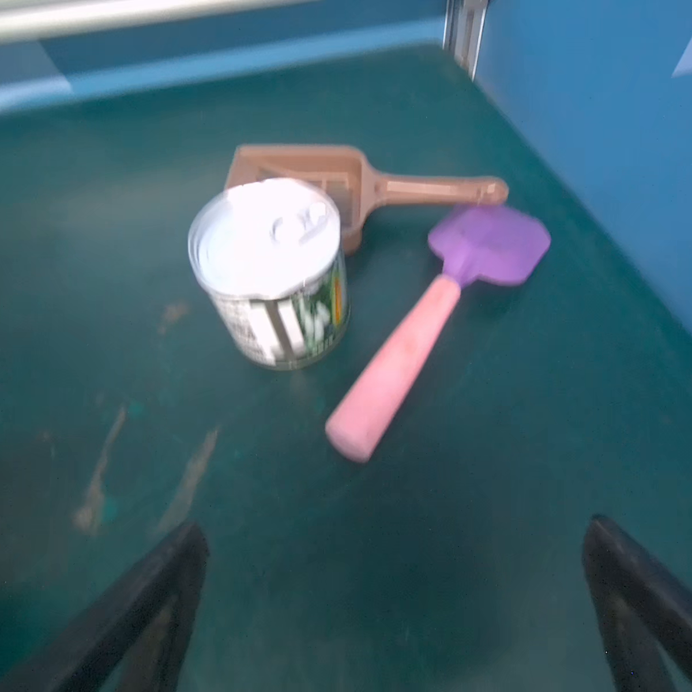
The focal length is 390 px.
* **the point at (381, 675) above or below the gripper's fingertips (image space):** below
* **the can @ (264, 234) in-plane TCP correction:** 6.2 cm left, 3.9 cm up
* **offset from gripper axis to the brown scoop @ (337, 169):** 3.6 cm left, 5.7 cm up
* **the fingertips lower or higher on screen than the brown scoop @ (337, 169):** lower
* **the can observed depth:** 20.3 cm
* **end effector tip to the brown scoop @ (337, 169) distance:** 26.7 cm
